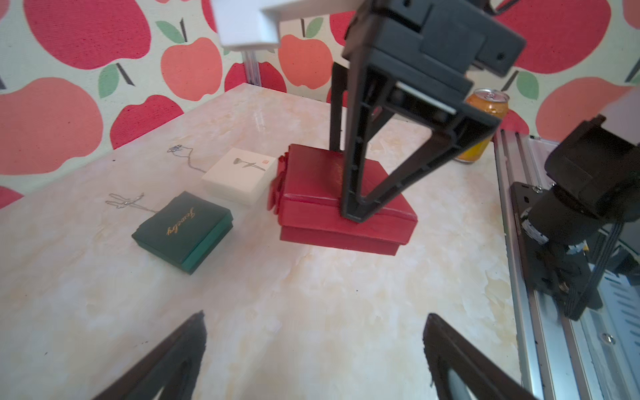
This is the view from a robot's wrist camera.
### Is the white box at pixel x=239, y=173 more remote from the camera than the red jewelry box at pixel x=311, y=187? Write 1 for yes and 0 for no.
1

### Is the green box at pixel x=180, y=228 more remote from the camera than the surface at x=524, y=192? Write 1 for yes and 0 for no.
0

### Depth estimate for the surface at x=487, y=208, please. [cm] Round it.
36 cm

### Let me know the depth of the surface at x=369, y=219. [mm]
134 mm

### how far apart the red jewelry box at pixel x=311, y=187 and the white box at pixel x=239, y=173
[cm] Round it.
25 cm

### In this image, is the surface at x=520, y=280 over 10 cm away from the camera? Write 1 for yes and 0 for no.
1

